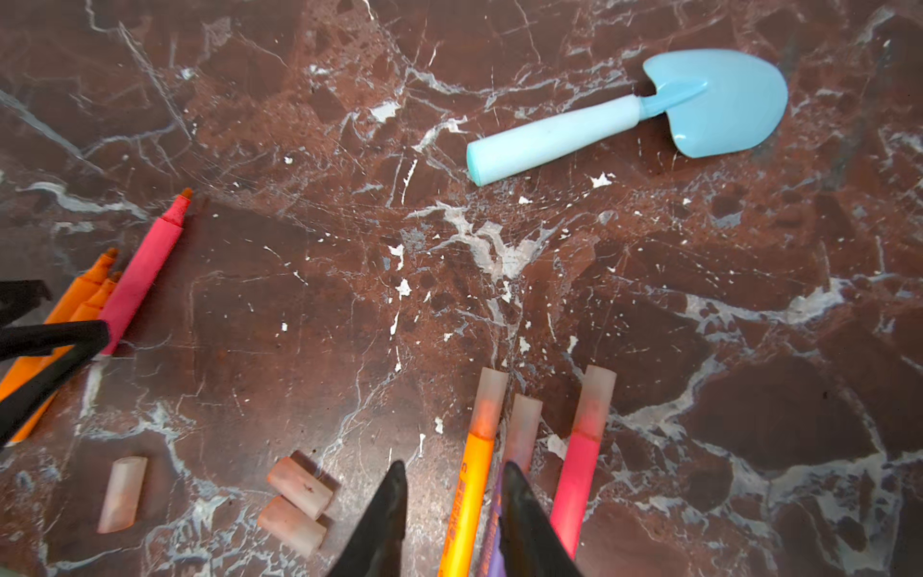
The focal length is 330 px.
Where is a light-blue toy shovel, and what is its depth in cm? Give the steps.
Position in the image: (624, 125)
Endpoints: (523, 125), (786, 91)
Span in the image = √((786 - 523)² + (125 - 91)²) = 265 px
True span ≈ 16.3 cm
Distance from the camera = focal length · true span / span in the image = 330 · 16.3 / 265 = 20.3 cm
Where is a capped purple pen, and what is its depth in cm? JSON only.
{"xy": [522, 424], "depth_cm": 17.9}
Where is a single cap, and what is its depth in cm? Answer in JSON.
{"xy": [123, 494], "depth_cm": 19.8}
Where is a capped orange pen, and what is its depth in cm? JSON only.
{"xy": [469, 480], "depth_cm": 17.2}
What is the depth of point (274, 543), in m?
0.192
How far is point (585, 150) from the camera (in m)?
0.214
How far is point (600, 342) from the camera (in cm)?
19.2
